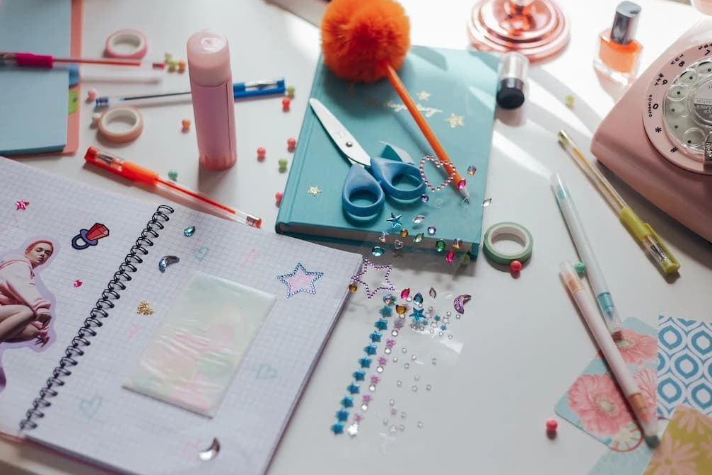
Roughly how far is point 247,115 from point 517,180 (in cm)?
32

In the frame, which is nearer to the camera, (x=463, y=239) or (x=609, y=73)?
(x=463, y=239)

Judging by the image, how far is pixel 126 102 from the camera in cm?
97

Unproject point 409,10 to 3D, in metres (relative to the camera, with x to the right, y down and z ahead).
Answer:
(0.07, -0.30, 1.09)

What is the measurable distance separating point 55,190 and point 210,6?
367mm

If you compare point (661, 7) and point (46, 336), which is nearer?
point (46, 336)

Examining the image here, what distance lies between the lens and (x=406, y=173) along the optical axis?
880 millimetres

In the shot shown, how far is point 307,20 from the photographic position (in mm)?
1068

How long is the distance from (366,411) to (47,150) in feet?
1.56

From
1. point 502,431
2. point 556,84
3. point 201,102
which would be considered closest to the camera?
point 502,431

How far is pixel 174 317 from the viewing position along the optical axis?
2.51 feet

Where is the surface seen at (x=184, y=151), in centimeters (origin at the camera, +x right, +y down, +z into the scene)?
(-20, -10, 93)

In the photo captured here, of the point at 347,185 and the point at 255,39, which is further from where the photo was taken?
the point at 255,39

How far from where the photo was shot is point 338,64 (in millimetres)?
955

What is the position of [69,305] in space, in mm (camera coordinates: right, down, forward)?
(-273, 65, 775)

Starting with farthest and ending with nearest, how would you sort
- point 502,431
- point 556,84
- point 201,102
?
point 556,84
point 201,102
point 502,431

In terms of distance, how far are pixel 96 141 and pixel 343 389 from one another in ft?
1.40

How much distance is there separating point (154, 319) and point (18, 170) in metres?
0.26

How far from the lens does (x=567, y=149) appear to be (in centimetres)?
94

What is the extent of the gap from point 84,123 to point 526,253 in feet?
1.73

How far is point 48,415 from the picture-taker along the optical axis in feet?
2.30

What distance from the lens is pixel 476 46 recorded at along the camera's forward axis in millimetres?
1049

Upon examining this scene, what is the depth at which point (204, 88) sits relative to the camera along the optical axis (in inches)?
32.5
